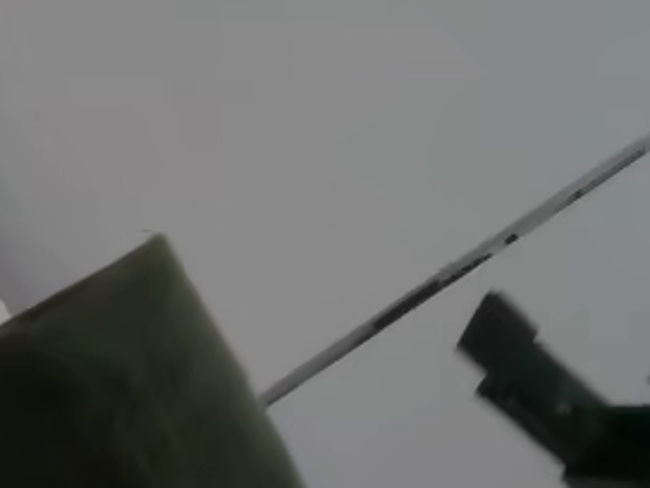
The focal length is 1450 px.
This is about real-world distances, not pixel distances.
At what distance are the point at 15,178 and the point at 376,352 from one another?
0.24m

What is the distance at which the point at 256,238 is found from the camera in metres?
0.81

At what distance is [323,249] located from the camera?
803 mm

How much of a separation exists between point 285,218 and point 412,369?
108 mm

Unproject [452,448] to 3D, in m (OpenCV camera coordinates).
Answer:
(0.066, 0.107, 0.776)

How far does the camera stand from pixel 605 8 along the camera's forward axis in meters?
0.79

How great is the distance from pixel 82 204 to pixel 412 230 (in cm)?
19.2

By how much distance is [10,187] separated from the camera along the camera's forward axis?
0.84m

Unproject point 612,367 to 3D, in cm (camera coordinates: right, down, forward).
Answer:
(14.5, 6.3, 76.8)

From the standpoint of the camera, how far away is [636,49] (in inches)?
30.94

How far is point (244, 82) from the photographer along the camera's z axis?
2.710 ft

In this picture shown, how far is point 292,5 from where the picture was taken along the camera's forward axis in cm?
82.6

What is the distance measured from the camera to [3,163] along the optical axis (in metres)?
0.85

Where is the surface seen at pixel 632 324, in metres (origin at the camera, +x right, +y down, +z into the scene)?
(0.155, 0.041, 0.769)

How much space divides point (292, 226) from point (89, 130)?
0.14 metres

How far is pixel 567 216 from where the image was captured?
0.78 meters
